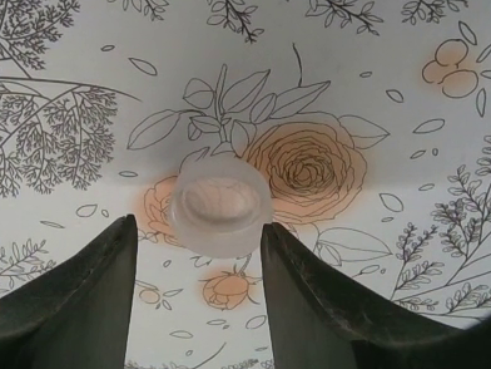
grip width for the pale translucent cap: 33 millimeters.
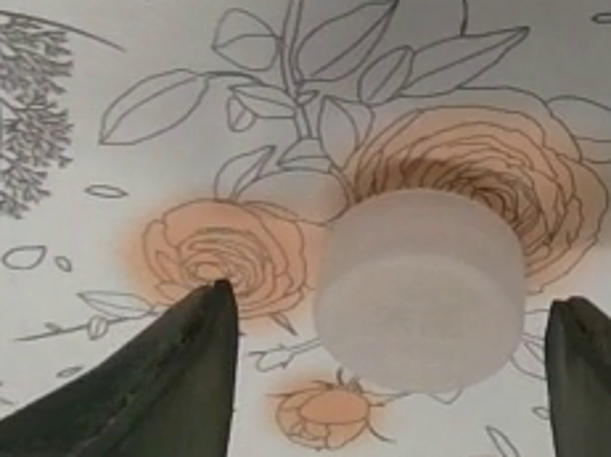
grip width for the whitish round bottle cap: 27 millimeters.
